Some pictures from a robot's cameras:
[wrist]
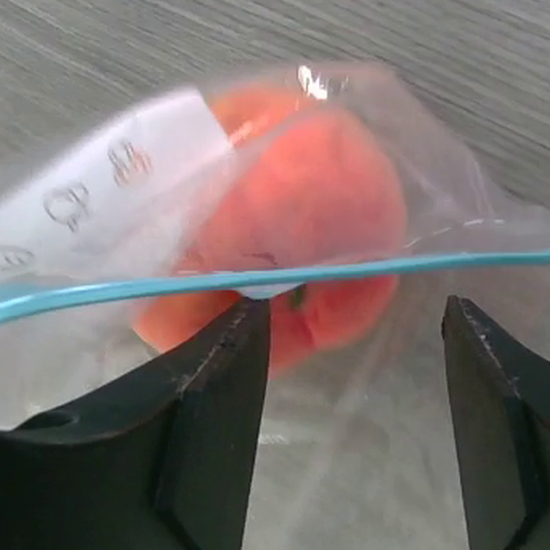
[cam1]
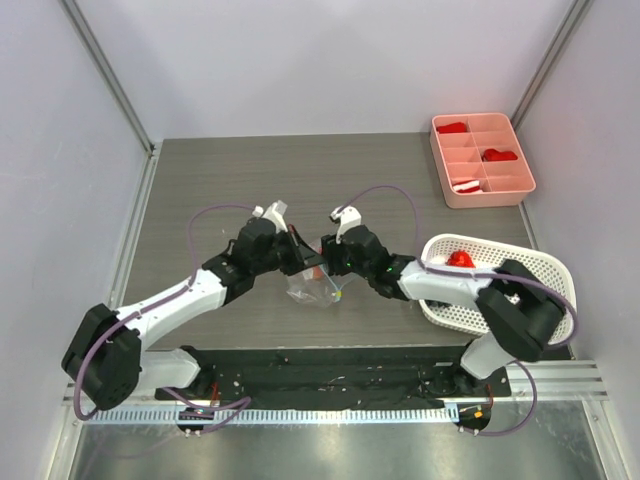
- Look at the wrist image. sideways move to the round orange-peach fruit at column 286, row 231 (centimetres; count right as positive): -1.6
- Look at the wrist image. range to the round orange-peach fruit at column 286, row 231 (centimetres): 14.8
